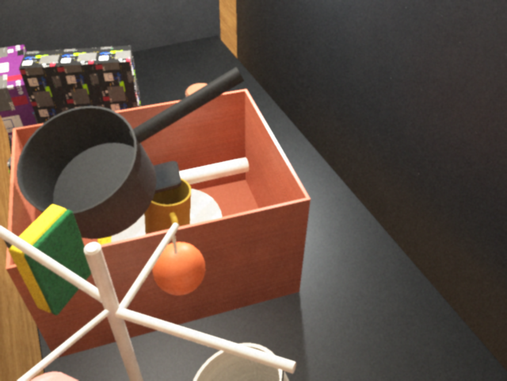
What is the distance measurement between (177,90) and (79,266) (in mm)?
879

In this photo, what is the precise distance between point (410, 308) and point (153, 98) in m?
0.815

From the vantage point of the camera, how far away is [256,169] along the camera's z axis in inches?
36.86

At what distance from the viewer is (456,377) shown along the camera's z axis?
0.734 meters

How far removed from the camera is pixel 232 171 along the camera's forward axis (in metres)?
0.868

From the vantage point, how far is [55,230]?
438 millimetres

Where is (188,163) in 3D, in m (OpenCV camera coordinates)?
(-0.128, -0.052, 0.966)

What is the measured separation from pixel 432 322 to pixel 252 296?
296mm

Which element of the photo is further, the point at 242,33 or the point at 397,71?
the point at 242,33

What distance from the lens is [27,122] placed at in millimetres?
946

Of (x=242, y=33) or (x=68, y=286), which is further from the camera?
(x=242, y=33)

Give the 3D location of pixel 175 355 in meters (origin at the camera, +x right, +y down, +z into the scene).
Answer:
(-0.119, 0.253, 0.756)

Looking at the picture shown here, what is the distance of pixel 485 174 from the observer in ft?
2.526

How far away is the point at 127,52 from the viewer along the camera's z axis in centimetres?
84.8

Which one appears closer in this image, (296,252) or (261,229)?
(261,229)

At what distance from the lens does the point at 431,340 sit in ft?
2.549

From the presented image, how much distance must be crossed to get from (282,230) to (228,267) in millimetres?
99
